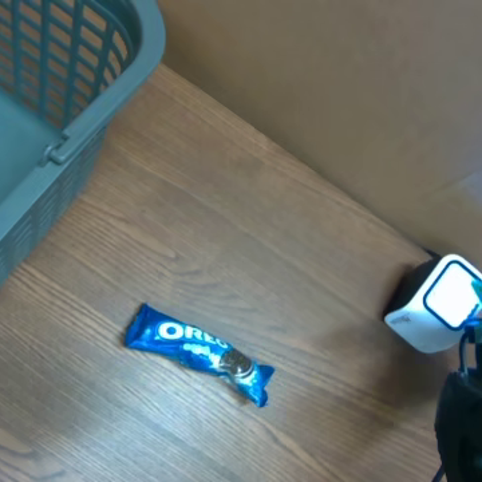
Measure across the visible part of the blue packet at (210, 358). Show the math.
Physical span: about 17.9 cm
Endpoints: (132, 323), (266, 384)
Apparent span = sqrt((266 - 132)^2 + (384 - 323)^2) = 147 px
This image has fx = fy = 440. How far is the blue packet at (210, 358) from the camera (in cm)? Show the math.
Depth = focal length * physical span / apparent span = 440 * 17.9 / 147 = 53.6 cm
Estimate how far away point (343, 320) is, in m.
0.634
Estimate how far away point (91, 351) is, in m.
0.519
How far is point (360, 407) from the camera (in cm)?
59.9
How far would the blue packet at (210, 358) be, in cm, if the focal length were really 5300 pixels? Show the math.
Depth = focal length * physical span / apparent span = 5300 * 17.9 / 147 = 645.4 cm
